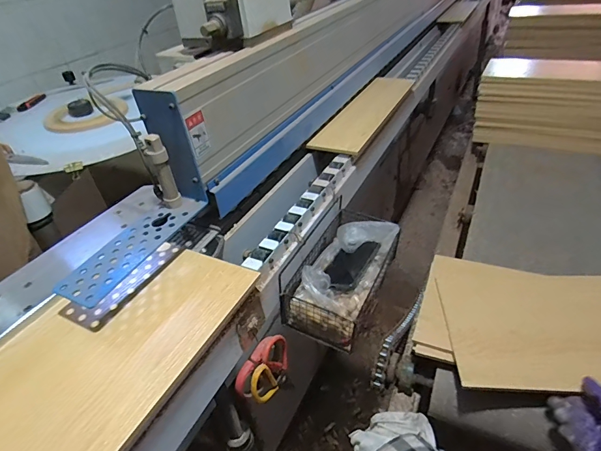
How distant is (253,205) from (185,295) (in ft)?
0.803

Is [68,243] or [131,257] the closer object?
[131,257]

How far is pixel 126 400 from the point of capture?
0.400 metres

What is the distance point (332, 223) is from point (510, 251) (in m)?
0.444

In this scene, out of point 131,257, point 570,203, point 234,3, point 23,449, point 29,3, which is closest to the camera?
point 23,449

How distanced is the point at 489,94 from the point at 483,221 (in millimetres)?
541

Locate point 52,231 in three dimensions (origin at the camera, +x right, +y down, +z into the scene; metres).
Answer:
(-0.654, 0.015, 0.990)

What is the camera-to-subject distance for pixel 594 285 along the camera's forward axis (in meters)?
0.711

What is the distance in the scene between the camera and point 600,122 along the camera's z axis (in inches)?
46.65

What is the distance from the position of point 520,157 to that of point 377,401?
92.1 cm

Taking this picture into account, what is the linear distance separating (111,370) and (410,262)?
161.4 centimetres

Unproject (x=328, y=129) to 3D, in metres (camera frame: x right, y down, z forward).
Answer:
(0.066, -0.229, 0.893)

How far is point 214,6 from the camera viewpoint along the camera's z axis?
0.605m

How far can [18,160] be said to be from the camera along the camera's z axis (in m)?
0.943

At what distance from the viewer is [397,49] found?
4.227ft

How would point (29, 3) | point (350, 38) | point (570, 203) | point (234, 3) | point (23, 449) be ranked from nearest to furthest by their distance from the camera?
point (23, 449) → point (234, 3) → point (570, 203) → point (350, 38) → point (29, 3)

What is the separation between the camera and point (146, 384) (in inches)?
16.19

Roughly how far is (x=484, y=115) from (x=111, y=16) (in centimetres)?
209.6

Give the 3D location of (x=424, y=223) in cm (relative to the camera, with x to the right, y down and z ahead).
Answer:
(70.6, -0.9, 214.5)

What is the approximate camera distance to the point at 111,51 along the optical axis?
215.5 cm

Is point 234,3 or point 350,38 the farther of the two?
point 350,38

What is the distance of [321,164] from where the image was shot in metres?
0.891

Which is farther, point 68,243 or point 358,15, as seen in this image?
point 358,15
